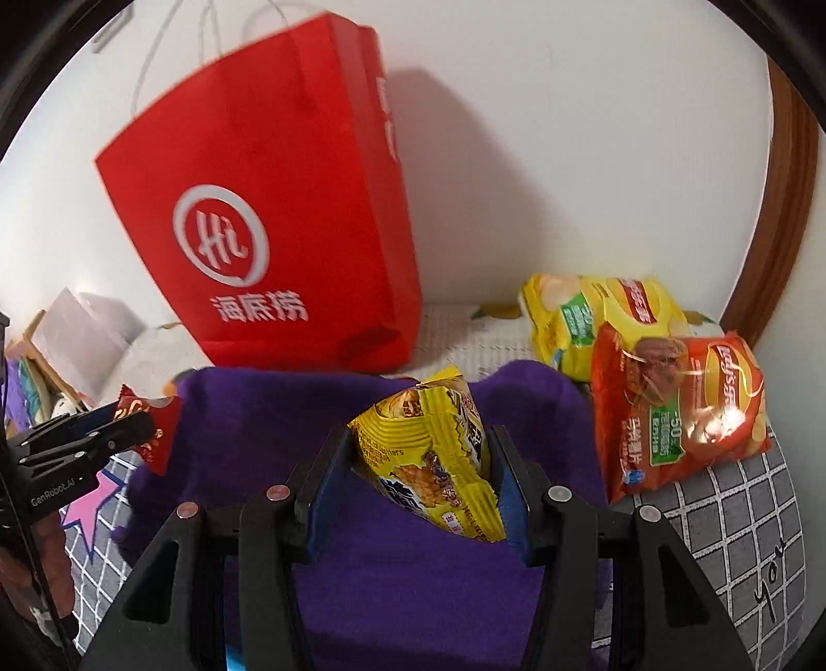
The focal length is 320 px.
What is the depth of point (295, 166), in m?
0.142
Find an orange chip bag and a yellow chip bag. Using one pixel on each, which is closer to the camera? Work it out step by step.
Orange chip bag: at (678, 406), depth: about 15.9 cm
Yellow chip bag: at (423, 443), depth: about 8.9 cm
Comparison: 8.9 < 15.9
Closer to the camera: yellow chip bag
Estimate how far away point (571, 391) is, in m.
0.195
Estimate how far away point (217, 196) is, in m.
0.152
